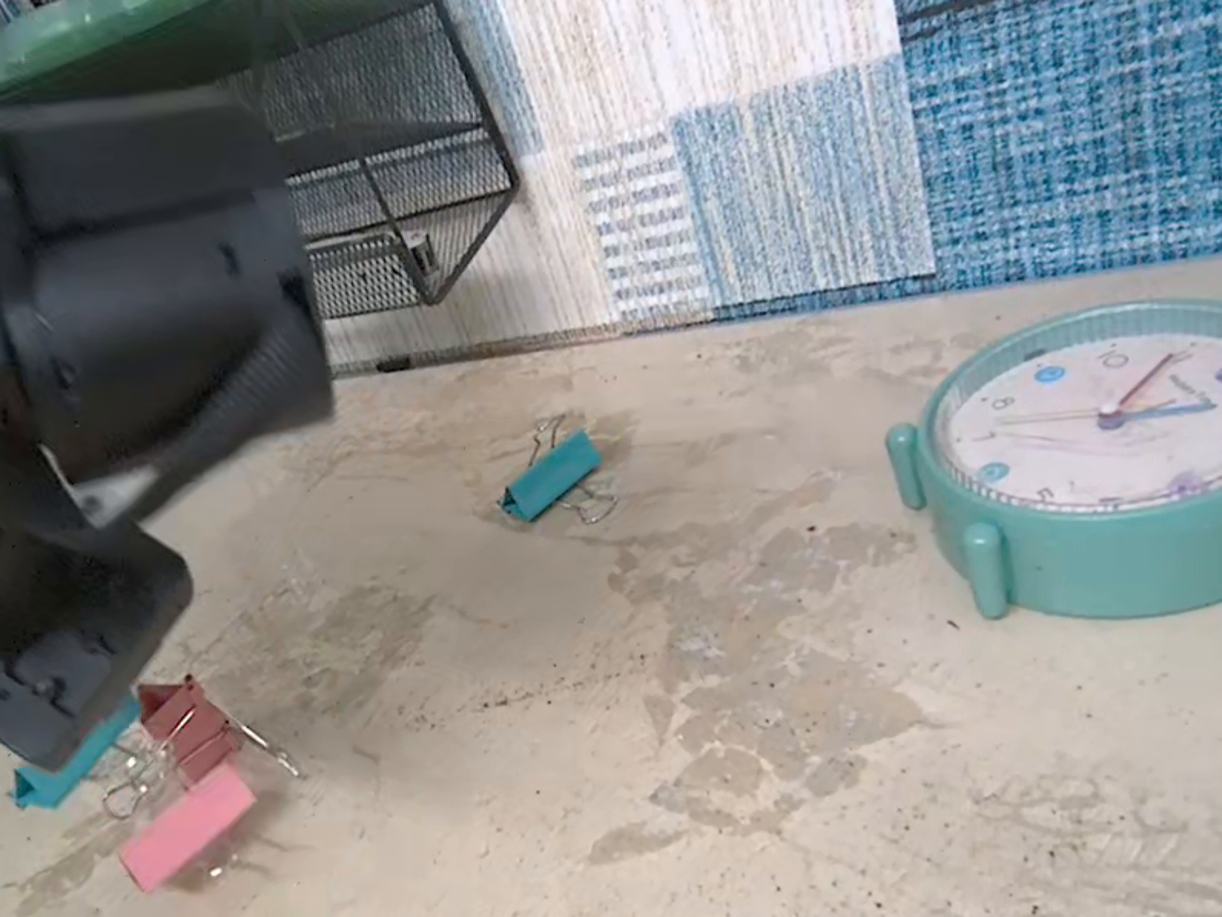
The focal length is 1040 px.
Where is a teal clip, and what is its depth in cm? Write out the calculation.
Pixel: (577, 456)
Edge pixels: (508, 514), (594, 441)
Size in the image = √((594 - 508)² + (514 - 441)²) = 113 px
Actual size ≈ 5.7 cm
Distance = focal length · actual size / size in the image = 1040 · 5.7 / 113 = 52.5 cm
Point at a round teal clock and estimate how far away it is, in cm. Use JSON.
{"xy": [1121, 463], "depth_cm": 34.3}
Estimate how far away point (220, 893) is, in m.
0.410
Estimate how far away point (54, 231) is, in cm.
20.5
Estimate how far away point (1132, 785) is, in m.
0.293
